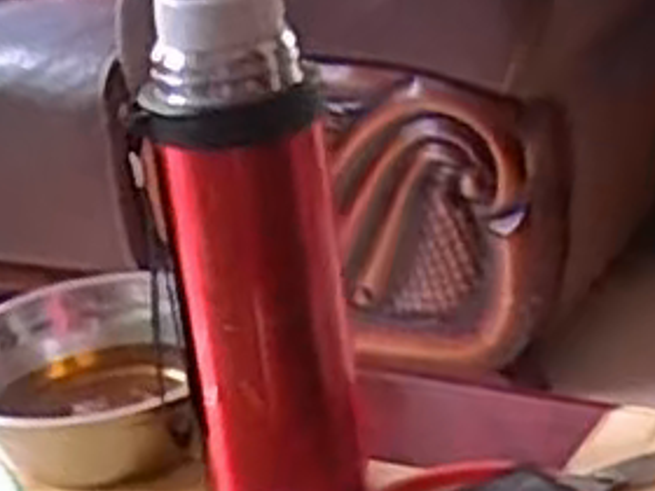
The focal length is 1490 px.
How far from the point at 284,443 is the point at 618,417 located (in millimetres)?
173

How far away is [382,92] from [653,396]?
2.019 ft

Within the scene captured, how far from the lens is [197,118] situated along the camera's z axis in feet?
2.021

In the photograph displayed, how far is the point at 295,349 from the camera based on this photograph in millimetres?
695

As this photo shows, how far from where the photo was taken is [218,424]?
68.7cm

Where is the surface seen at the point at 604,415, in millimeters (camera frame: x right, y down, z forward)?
(142, 87, 757)

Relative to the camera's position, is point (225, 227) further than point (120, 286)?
No

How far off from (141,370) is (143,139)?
0.753 feet

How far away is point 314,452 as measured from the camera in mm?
721

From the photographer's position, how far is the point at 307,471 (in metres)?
0.720

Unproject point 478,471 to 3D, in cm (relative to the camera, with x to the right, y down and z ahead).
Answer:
(7.3, 10.9, 71.2)

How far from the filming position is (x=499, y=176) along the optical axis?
1.658 m

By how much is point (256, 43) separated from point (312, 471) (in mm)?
220

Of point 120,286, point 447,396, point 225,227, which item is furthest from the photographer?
point 120,286

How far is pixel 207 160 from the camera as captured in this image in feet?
2.049

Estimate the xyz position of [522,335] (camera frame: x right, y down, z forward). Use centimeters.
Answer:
(22.2, 10.3, 168.7)

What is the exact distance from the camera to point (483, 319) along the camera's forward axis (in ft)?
5.863

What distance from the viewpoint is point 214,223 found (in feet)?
2.106

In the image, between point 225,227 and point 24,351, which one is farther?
point 24,351

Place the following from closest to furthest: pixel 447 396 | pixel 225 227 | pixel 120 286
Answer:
pixel 225 227 < pixel 447 396 < pixel 120 286

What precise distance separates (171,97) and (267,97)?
40mm

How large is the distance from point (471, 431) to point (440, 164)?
911mm
